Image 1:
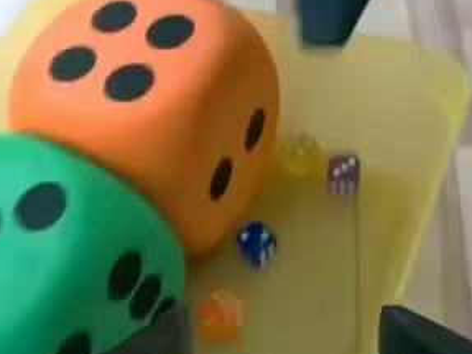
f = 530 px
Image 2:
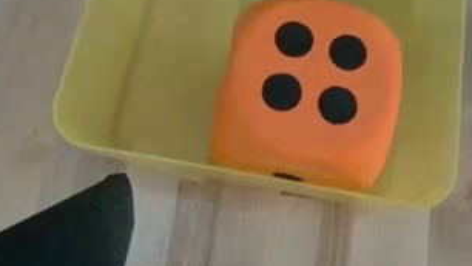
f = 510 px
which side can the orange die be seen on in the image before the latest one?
left

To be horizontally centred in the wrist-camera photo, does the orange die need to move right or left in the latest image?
left

